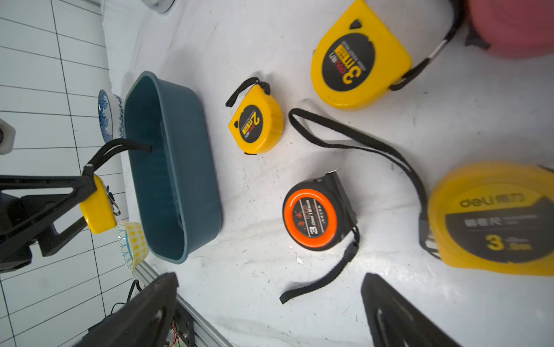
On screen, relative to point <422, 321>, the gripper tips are higher.
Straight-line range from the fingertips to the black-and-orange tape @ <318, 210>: 7.2 cm.
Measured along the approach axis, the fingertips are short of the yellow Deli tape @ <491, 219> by 1.7 cm.
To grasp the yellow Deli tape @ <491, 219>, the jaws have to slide right.
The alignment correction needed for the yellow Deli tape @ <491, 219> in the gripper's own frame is 11.2 cm to the right and 2.5 cm up.
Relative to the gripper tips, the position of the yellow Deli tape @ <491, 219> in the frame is higher.
